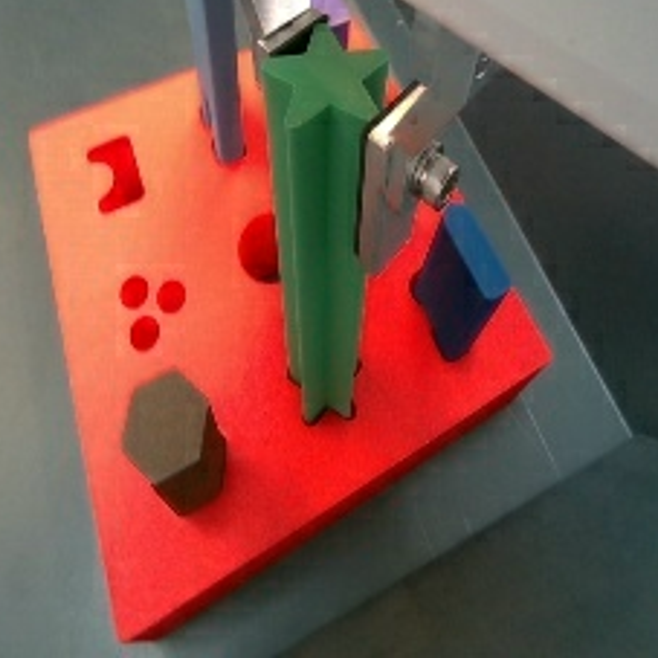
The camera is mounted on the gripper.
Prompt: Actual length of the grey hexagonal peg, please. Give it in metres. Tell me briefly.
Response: Roughly 0.051 meters.

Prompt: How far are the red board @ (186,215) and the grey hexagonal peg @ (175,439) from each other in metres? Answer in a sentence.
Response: It comes to 0.124 meters.

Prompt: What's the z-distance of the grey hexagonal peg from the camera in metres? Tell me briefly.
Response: About 0.164 meters.

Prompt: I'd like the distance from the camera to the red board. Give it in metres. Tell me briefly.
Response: 0.262 meters, roughly.

